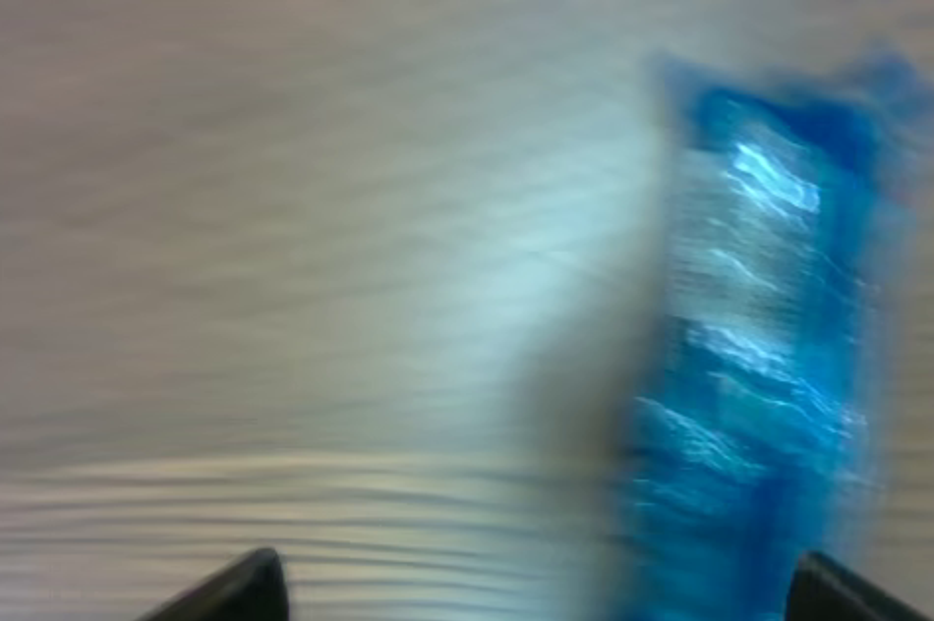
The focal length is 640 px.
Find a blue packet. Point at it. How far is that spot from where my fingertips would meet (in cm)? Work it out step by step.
Where the fingertips would meet: at (531, 584), depth ≈ 9.5 cm
Blue packet: at (750, 484), depth ≈ 18.6 cm
Ahead = object depth - fingertip depth = 18.6 - 9.5 = 9.1 cm
Right of the fingertips ≈ 6.4 cm
Down from the fingertips ≈ 0.4 cm
Distance = sqrt(ahead^2 + right^2 + down^2) = sqrt(9.1^2 + 6.4^2 + 0.4^2) = 11.1 cm
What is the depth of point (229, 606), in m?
0.08
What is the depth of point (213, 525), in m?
0.22
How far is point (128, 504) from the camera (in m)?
0.22
